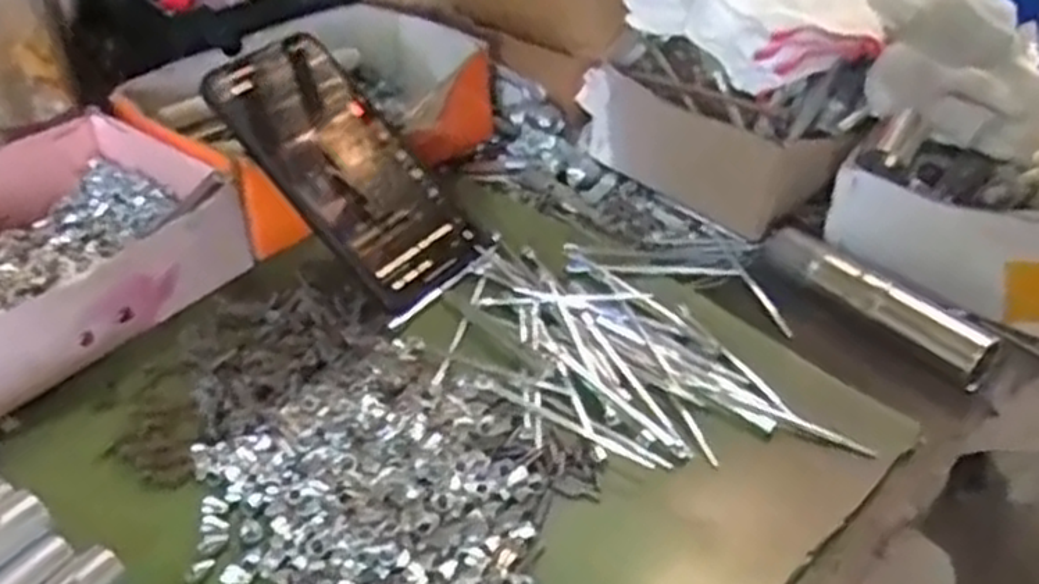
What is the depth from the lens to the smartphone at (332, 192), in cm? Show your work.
Edge pixels: (253, 51), (449, 286)
Real size parallel to the image plane ≈ 16.3 cm
Size in the image = √((449 - 253)² + (286 - 51)²) = 306 px
Focal length ≈ 930 px
Depth = focal length · real size / size in the image = 930 · 16.3 / 306 = 49.5 cm
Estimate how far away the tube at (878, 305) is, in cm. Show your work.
Edge pixels: (777, 231), (989, 368)
Real size parallel to the image plane ≈ 12.8 cm
Size in the image = √((989 - 777)² + (368 - 231)²) = 252 px
Depth = focal length · real size / size in the image = 930 · 12.8 / 252 = 47.2 cm
